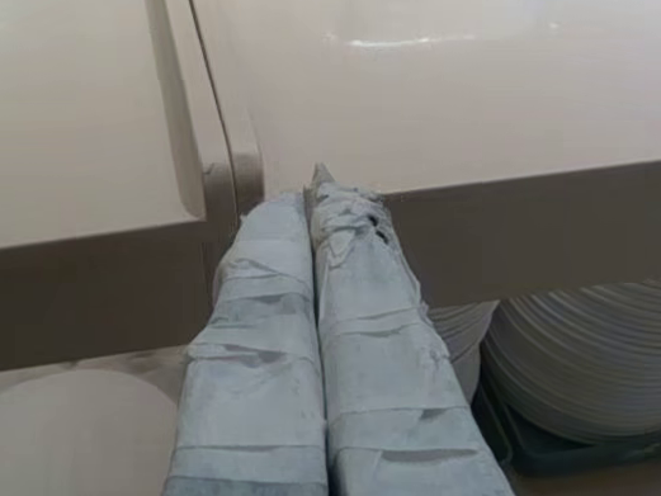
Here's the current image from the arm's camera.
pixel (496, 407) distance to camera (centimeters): 85.1
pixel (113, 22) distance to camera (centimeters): 52.2
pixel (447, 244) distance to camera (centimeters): 42.6
